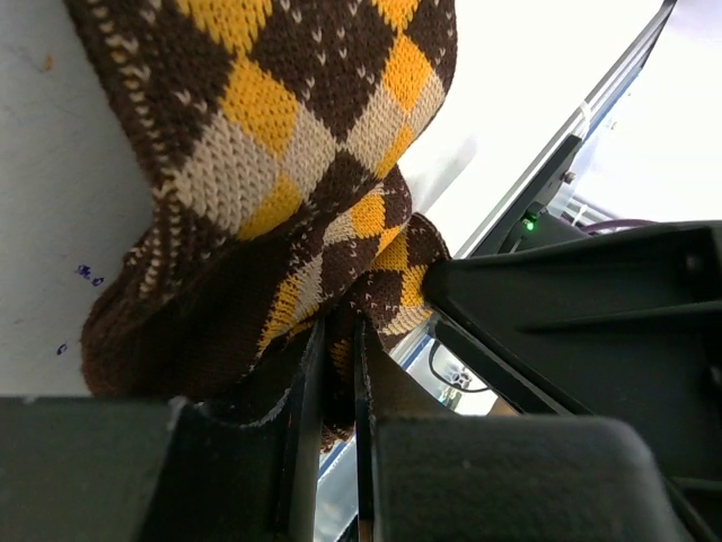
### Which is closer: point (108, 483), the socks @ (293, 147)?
point (108, 483)

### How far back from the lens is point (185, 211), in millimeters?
Point (185, 211) sits about 51 mm away.

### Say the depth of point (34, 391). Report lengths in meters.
It's roughly 0.081 m from the lens.

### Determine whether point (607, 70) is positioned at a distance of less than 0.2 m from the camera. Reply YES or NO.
NO

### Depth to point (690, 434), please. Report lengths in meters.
Looks like 0.105 m.

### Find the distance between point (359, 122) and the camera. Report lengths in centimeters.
Close to 7.5 cm.

